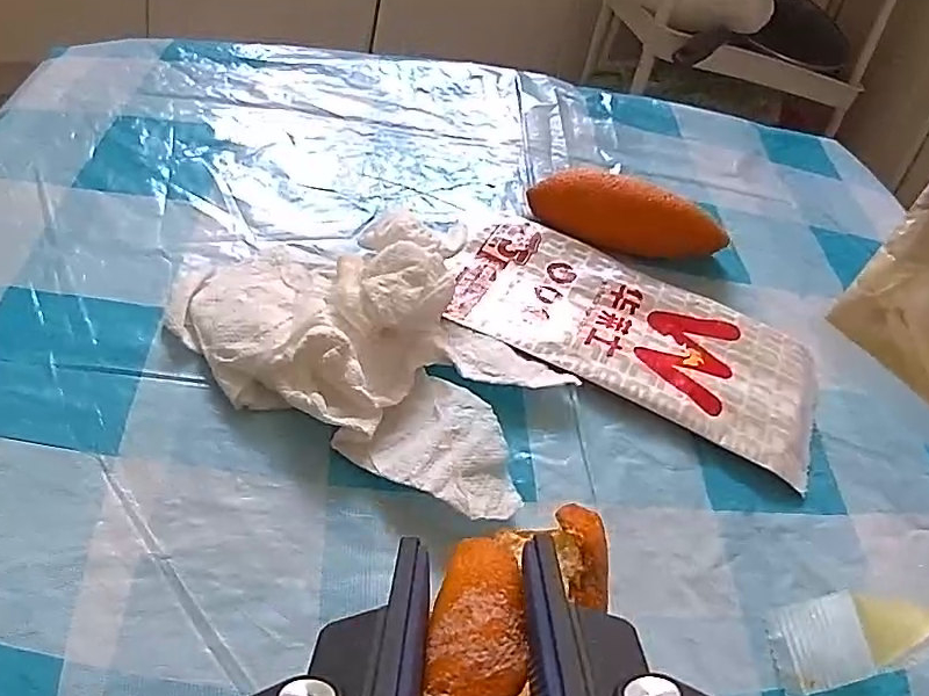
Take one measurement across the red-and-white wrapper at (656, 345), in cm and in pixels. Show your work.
Physical size: about 13.5 cm
Edges: (468, 254), (810, 421)
Size in pixels = sqrt((810 - 468)^2 + (421 - 254)^2) = 381 px
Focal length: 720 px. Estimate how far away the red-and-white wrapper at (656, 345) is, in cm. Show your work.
Distance = focal length * physical size / size in pixels = 720 * 13.5 / 381 = 25.5 cm
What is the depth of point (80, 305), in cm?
19.9
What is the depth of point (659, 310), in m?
0.250
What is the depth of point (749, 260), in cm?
29.7
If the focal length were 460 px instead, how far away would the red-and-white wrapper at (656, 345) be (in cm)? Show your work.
Distance = focal length * physical size / size in pixels = 460 * 13.5 / 381 = 16.3 cm
